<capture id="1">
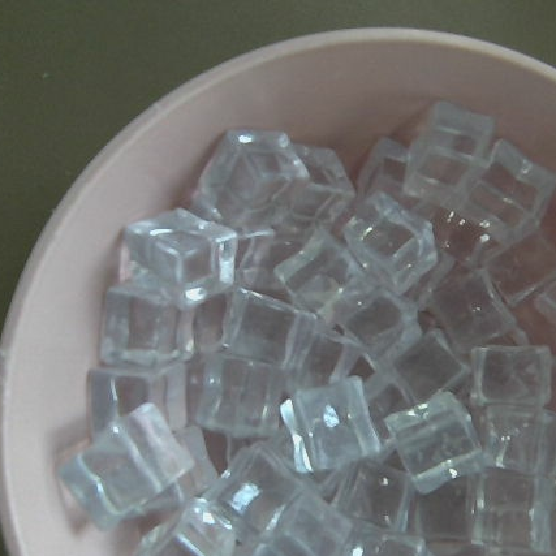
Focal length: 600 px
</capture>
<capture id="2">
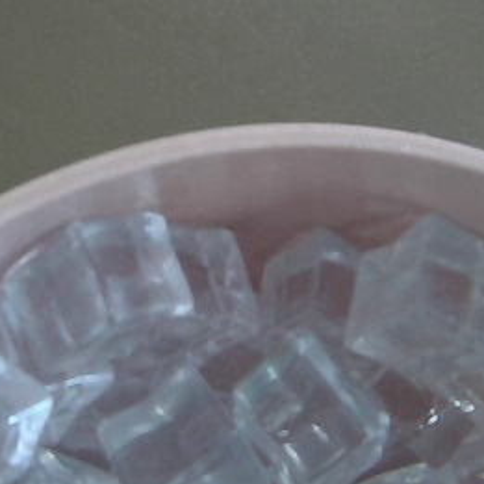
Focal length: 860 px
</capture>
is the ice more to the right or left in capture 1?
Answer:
Right
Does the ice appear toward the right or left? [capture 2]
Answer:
Right
